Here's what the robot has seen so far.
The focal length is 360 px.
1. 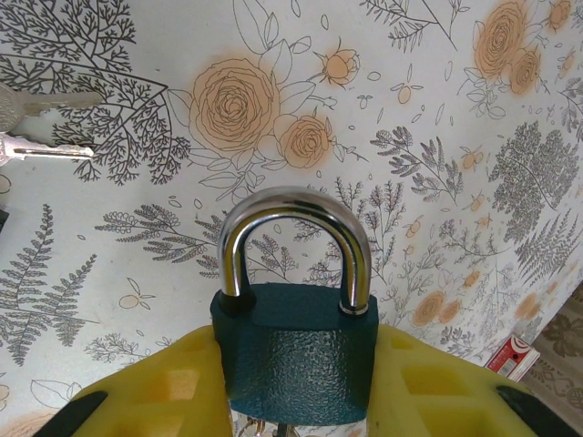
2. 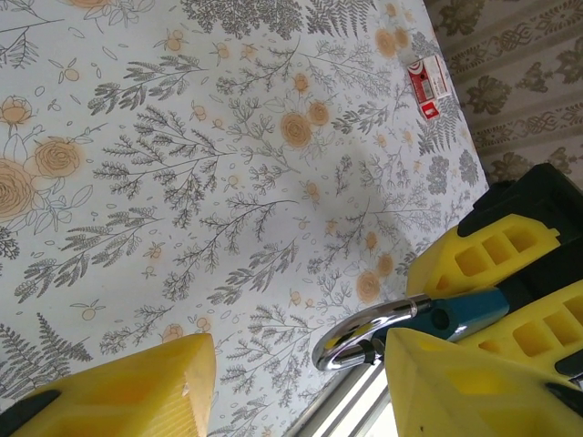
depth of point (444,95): 503 millimeters.
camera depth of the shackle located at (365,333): 106 millimeters.
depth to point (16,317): 234 millimeters.
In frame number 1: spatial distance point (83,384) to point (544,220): 418 millimeters.
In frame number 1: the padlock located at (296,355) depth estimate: 79 millimeters.
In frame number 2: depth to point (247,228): 339 millimeters.
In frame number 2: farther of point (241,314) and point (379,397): Point (379,397).
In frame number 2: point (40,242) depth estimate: 245 millimeters.
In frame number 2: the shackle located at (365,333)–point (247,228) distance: 243 millimeters.
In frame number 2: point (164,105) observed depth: 302 millimeters.
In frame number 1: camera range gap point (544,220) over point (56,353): 202 millimeters.
